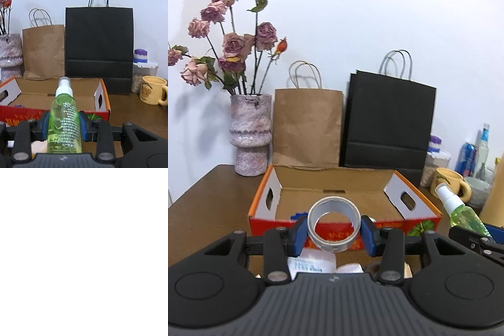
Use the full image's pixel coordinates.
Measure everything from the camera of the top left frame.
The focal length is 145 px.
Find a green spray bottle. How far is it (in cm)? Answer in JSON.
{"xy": [64, 126], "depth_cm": 11.5}
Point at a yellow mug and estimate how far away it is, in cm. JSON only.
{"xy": [155, 93], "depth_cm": 42.1}
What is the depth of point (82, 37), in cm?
52.1
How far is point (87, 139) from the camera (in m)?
0.10
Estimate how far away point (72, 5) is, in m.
0.59
